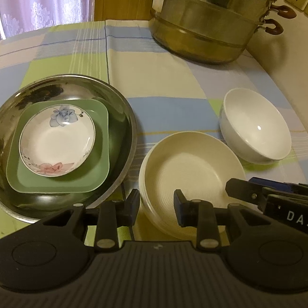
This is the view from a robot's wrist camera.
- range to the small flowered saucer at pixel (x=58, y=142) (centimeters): 20.9
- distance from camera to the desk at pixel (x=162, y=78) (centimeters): 30.9
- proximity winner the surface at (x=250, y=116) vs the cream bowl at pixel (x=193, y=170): cream bowl at pixel (x=193, y=170)
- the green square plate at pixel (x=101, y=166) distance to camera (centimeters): 20.6
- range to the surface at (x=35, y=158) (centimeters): 18.8
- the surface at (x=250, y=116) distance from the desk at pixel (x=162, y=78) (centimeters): 17.2
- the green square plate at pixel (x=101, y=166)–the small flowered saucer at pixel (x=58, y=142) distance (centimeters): 6.9
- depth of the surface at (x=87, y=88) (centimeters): 23.5
